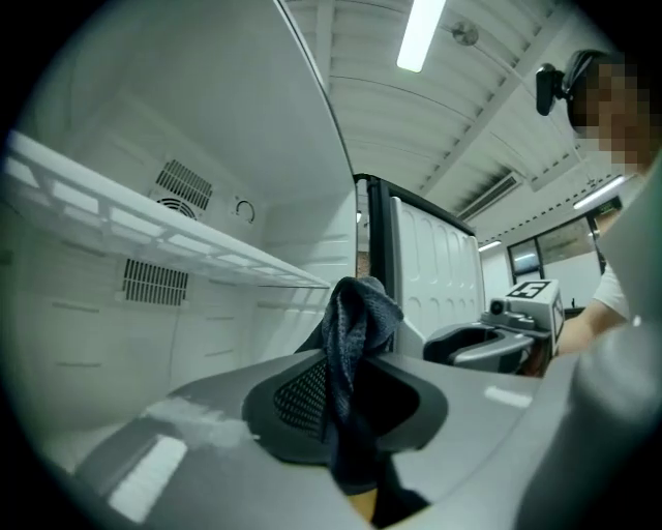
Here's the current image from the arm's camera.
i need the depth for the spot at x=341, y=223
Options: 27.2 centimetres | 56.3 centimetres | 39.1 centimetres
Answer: 27.2 centimetres
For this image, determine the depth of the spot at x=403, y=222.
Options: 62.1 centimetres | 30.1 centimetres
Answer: 30.1 centimetres
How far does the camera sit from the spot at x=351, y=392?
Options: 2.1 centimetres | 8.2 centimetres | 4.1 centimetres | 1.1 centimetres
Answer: 8.2 centimetres
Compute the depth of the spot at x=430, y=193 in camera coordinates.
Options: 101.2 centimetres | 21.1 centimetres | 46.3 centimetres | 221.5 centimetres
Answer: 221.5 centimetres
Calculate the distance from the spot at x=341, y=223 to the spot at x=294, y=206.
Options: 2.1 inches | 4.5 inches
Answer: 4.5 inches
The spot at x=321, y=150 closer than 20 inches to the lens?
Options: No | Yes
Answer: Yes
